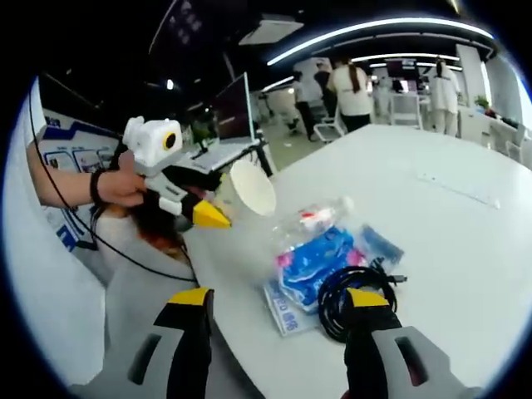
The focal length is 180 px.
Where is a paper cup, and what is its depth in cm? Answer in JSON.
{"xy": [244, 193], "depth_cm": 18.8}
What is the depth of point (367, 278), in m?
0.20
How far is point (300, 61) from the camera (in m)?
3.63
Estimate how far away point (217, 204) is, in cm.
20.8
